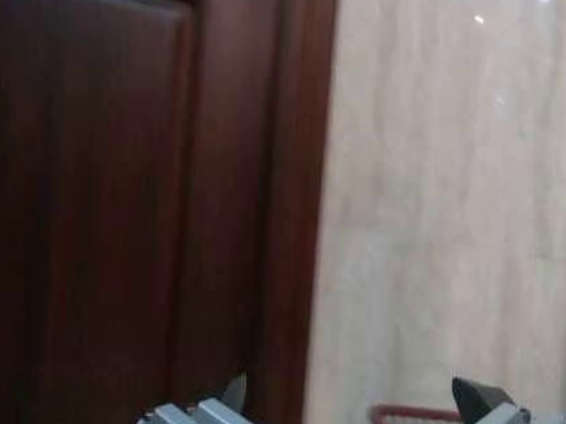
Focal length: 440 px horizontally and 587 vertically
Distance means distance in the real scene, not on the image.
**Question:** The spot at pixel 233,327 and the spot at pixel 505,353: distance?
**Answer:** Approximately 47.6 centimetres.

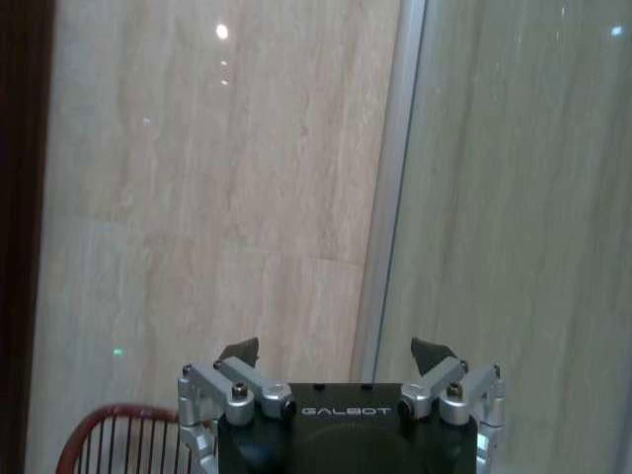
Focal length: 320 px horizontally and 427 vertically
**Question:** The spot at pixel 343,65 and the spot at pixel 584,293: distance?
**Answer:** Approximately 64.3 centimetres.

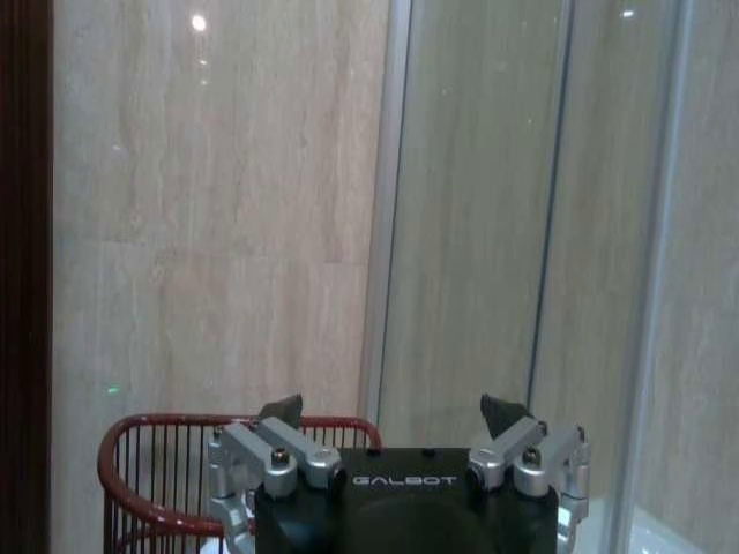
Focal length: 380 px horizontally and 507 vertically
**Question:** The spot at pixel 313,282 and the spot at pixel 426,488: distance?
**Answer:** Approximately 59.3 centimetres.

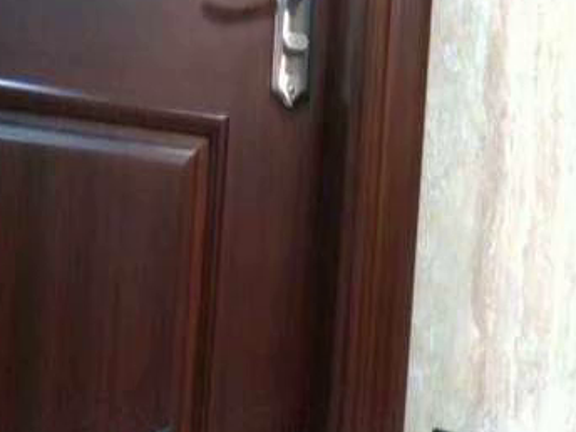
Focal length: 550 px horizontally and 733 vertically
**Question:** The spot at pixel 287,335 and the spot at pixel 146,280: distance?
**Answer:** Approximately 17.7 centimetres.

